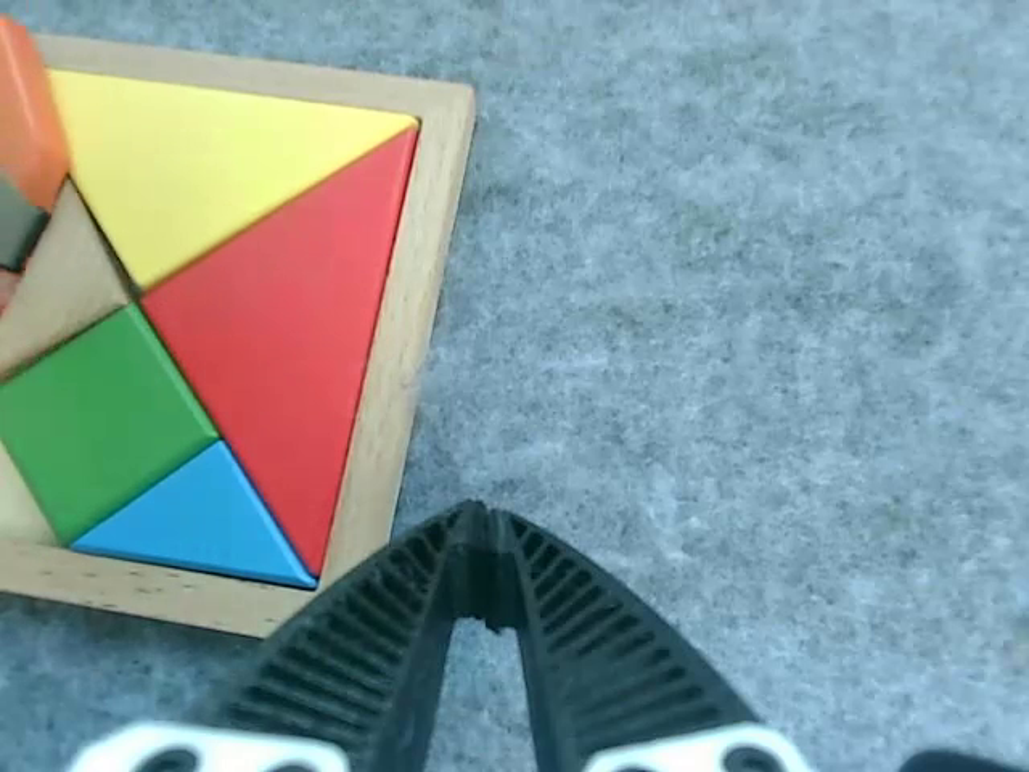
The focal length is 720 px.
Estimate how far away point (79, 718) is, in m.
0.135
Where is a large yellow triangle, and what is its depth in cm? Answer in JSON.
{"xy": [177, 164], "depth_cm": 15.4}
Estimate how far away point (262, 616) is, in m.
0.132
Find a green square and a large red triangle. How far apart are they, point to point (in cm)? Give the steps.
Green square: at (102, 417), depth ≈ 14.0 cm
Large red triangle: at (266, 322), depth ≈ 14.5 cm
Gap in the image plane ≈ 3.5 cm
Depth gap = 14.5 − 14.0 = 0.5 cm
Distance = √(gap in the image plane² + depth gap²) = √(3.5² + 0.5²) = 3.5 cm
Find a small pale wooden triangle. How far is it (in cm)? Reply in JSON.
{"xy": [69, 288], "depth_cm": 14.7}
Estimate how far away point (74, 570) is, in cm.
13.4
